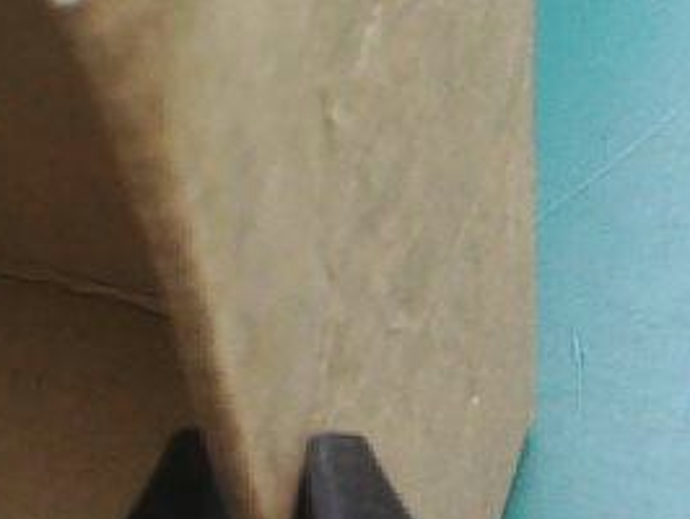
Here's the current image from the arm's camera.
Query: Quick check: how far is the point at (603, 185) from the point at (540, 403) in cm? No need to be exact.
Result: Going straight from the point at (603, 185) to the point at (540, 403) covers 6 cm.
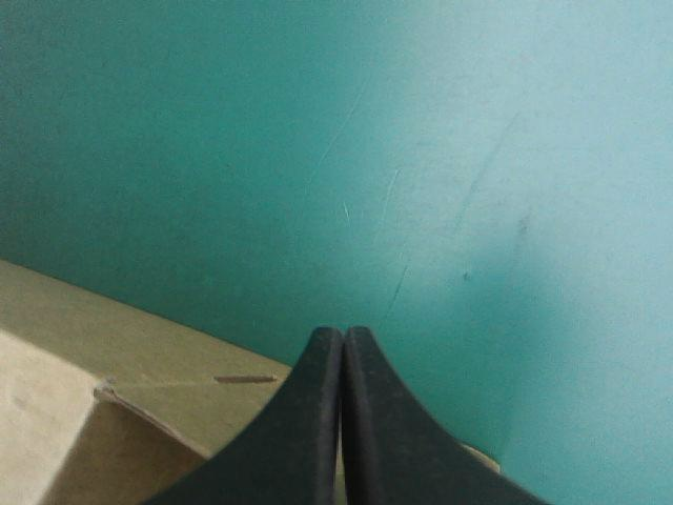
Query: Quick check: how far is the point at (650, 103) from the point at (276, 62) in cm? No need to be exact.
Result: Going straight from the point at (650, 103) to the point at (276, 62) covers 20 cm.
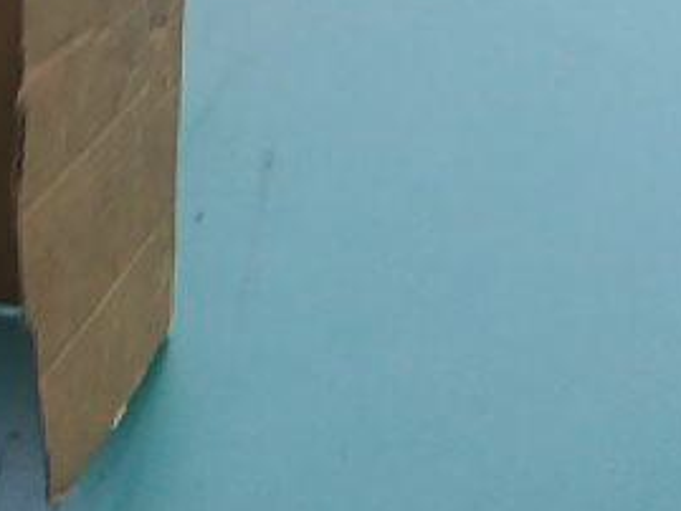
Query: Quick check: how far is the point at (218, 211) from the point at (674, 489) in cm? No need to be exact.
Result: Going straight from the point at (218, 211) to the point at (674, 489) covers 18 cm.
